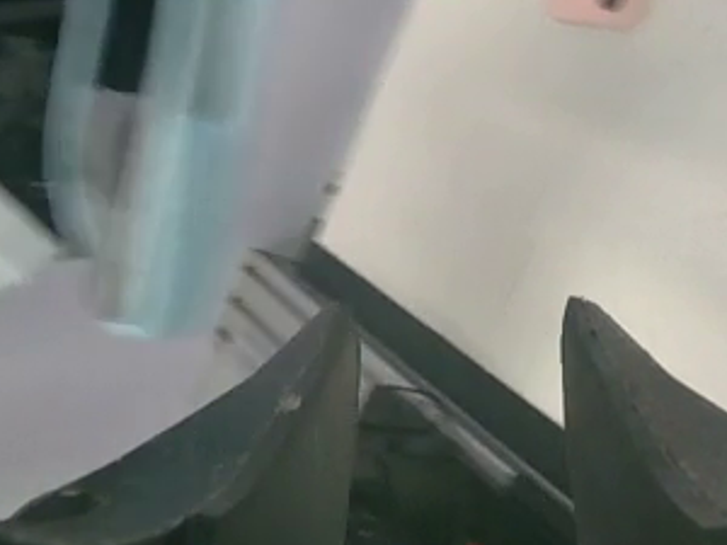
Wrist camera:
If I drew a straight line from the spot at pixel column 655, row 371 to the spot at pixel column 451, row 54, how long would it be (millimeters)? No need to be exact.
In the real scene, the spot at pixel column 655, row 371 and the spot at pixel column 451, row 54 are separated by 560 millimetres, point to point.
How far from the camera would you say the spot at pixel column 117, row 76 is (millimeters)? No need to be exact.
The camera sees the spot at pixel column 117, row 76 at a depth of 191 millimetres.
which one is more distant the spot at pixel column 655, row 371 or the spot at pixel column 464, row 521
Between the spot at pixel column 464, row 521 and the spot at pixel column 655, row 371, the one that lies farther from the camera is the spot at pixel column 464, row 521.
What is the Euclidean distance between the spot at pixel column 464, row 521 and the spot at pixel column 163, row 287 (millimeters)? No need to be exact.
Going straight from the spot at pixel column 464, row 521 to the spot at pixel column 163, row 287 covers 434 millimetres.
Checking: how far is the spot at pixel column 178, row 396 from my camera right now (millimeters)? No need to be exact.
Seen from the camera, the spot at pixel column 178, row 396 lies at a depth of 827 millimetres.
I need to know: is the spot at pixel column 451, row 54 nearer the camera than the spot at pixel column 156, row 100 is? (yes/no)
No
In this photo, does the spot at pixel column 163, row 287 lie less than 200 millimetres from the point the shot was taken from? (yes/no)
Yes
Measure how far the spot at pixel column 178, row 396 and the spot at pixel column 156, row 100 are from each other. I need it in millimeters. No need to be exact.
The Euclidean distance from the spot at pixel column 178, row 396 to the spot at pixel column 156, row 100 measures 716 millimetres.
